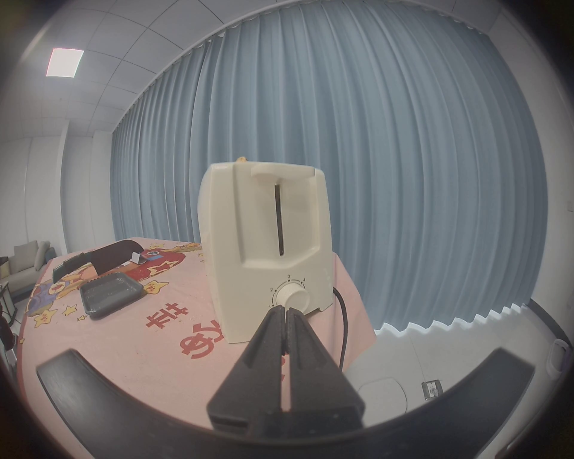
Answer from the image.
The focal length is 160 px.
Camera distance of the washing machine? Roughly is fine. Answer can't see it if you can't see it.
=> can't see it
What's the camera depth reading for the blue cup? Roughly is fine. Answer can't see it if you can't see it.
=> can't see it
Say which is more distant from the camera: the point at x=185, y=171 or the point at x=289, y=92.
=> The point at x=185, y=171.
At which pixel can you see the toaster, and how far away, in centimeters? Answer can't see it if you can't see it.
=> x=266, y=240, 13 centimetres
